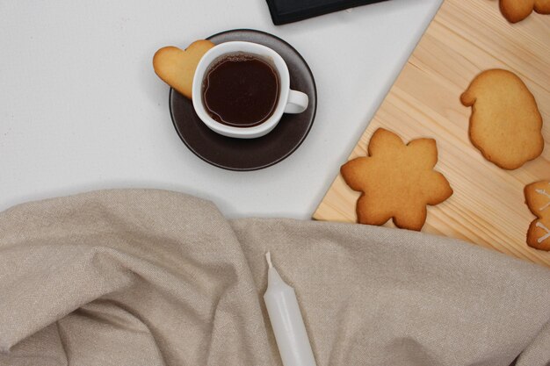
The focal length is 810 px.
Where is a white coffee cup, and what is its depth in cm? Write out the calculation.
Position in the image: (284, 95)
Edges: (194, 75), (307, 106)
Apparent size = sqrt((307 - 194)^2 + (106 - 75)^2) = 117 px
Actual size: about 9.3 cm
Depth = focal length * actual size / apparent size = 810 * 9.3 / 117 = 64.4 cm
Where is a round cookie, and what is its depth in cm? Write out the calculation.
Position in the image: (503, 118)
Edges: (485, 71), (521, 165)
Apparent size = sqrt((521 - 485)^2 + (165 - 71)^2) = 101 px
Actual size: about 8.5 cm
Depth = focal length * actual size / apparent size = 810 * 8.5 / 101 = 68.2 cm
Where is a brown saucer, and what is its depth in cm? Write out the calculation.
Position in the image: (250, 147)
Edges: (199, 157), (308, 68)
Apparent size = sqrt((308 - 199)^2 + (157 - 68)^2) = 141 px
Actual size: about 12.0 cm
Depth = focal length * actual size / apparent size = 810 * 12.0 / 141 = 68.9 cm
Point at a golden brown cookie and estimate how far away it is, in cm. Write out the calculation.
Position in the image: (396, 181)
Edges: (341, 173), (450, 187)
Apparent size = sqrt((450 - 341)^2 + (187 - 173)^2) = 110 px
Actual size: about 9.2 cm
Depth = focal length * actual size / apparent size = 810 * 9.2 / 110 = 67.7 cm
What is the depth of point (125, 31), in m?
0.721
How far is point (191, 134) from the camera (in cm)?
68.8
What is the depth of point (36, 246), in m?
0.673
